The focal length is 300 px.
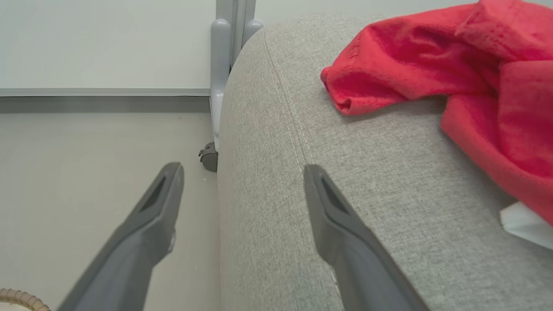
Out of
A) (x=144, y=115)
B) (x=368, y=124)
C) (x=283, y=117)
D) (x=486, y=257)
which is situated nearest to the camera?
(x=486, y=257)

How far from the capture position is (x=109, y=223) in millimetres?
491

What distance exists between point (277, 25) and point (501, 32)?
0.240m

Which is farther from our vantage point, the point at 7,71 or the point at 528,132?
the point at 7,71

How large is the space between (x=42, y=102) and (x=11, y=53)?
168mm

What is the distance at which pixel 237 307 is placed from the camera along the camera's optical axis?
0.642 feet

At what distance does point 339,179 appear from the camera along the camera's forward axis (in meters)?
0.173

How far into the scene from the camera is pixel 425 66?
0.194 metres

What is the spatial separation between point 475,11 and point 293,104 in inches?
4.57

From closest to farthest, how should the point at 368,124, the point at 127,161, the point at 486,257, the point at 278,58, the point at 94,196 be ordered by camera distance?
the point at 486,257 < the point at 368,124 < the point at 278,58 < the point at 94,196 < the point at 127,161

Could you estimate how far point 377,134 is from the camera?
0.189 meters

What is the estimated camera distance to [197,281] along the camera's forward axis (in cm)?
45.3

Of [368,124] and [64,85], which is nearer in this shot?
[368,124]

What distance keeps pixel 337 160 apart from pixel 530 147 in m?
0.084

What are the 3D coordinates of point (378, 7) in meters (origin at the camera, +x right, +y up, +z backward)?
(0.207, 0.303, -0.658)

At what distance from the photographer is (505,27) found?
15.8 centimetres

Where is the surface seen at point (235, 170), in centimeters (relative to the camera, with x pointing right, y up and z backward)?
(-3.5, -1.3, -26.0)

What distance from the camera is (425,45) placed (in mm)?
191

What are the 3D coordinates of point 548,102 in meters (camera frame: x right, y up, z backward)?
(0.108, 0.021, -0.131)

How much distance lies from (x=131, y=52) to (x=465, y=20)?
24.09 inches

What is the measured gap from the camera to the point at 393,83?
19.2 cm

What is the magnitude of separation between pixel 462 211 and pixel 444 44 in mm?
100

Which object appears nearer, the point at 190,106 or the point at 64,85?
the point at 64,85
